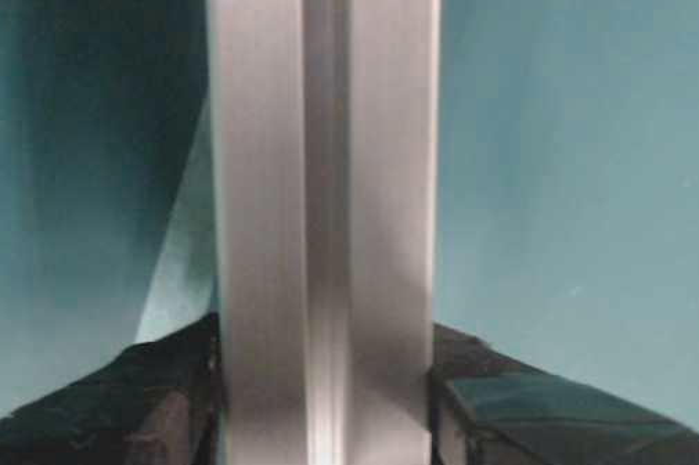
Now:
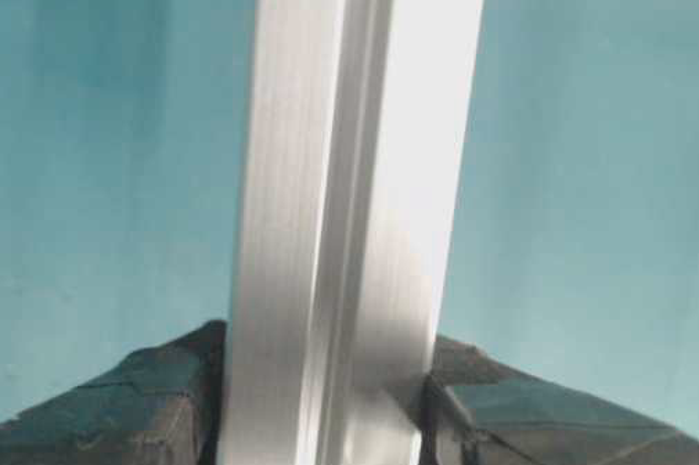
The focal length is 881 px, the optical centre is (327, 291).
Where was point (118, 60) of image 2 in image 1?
out of view
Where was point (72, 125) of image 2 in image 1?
out of view
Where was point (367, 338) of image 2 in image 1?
moved
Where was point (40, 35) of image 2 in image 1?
out of view
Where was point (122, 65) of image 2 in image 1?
out of view
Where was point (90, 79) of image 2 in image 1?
out of view
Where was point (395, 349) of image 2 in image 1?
moved
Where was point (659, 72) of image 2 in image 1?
out of view
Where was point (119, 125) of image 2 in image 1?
out of view
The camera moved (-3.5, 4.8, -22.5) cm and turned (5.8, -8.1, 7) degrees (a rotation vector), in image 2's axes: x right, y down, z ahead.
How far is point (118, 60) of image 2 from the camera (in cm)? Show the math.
Match in image 1: out of view, so can't triangulate
Estimated depth ≈ 36.3 cm
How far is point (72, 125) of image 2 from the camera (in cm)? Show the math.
Match in image 1: out of view, so can't triangulate
Estimated depth ≈ 36.7 cm
